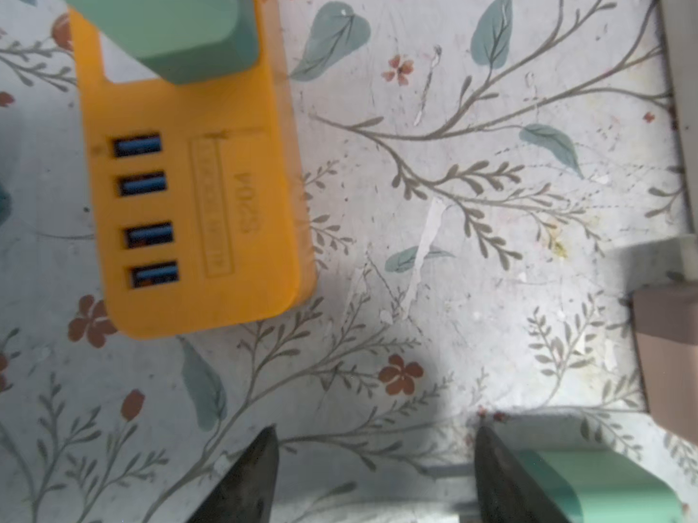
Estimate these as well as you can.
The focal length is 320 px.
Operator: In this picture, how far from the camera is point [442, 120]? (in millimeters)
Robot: 115 millimeters
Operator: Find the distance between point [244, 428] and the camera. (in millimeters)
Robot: 114 millimeters
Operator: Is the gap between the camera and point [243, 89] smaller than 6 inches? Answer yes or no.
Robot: yes
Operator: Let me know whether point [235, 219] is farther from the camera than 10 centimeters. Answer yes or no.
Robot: no
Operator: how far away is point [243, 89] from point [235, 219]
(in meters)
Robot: 0.031 meters
